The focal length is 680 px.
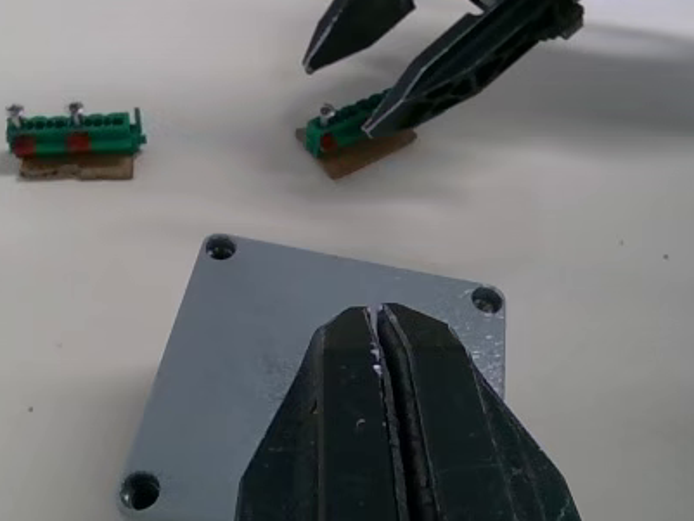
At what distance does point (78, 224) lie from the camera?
237 mm

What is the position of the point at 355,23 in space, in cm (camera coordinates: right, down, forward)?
(0.3, -9.5, 27.6)

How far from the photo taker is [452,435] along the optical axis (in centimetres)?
6.5

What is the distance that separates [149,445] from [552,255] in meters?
0.170

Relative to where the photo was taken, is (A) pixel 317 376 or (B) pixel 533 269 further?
(B) pixel 533 269

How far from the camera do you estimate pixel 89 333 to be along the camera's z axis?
20.9 centimetres

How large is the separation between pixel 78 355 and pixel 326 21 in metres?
0.161

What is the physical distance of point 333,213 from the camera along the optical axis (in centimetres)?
25.4

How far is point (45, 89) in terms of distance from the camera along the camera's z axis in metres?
0.279

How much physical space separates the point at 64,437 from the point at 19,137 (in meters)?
0.115

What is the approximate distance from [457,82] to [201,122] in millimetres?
104

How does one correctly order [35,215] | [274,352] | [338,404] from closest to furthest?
[338,404]
[274,352]
[35,215]

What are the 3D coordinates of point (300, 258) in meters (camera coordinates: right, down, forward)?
(-0.012, 0.000, 0.169)

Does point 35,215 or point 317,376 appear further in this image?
point 35,215

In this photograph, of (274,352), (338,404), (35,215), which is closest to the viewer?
(338,404)

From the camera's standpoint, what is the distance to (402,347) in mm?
78

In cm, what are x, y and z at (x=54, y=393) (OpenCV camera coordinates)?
(-8.6, 3.9, 19.4)

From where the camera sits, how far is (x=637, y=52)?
352 mm

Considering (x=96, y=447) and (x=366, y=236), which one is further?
(x=366, y=236)

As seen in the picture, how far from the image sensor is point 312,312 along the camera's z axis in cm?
16.0

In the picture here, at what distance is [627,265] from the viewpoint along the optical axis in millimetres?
256

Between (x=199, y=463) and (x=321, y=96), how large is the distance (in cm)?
19.5

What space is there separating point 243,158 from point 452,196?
0.271ft
